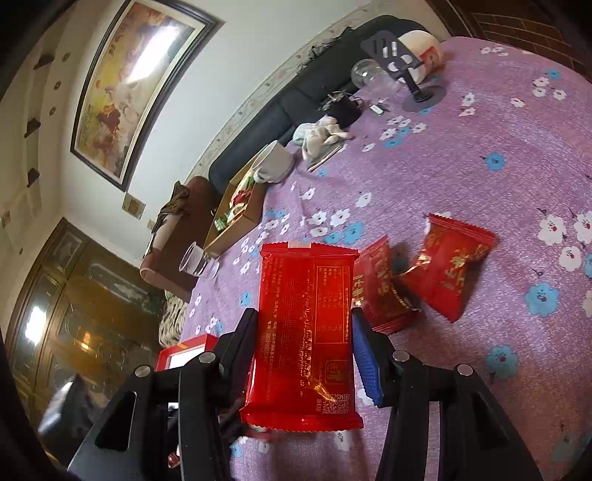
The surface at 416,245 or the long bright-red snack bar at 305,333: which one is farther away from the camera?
the surface at 416,245

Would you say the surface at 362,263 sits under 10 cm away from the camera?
no

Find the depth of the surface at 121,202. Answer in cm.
That's 193.2 cm.

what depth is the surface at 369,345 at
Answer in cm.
Depth: 8.5 cm.

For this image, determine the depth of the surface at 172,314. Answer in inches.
83.2 in.

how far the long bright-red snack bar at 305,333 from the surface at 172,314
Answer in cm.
My estimate is 251.6 cm.

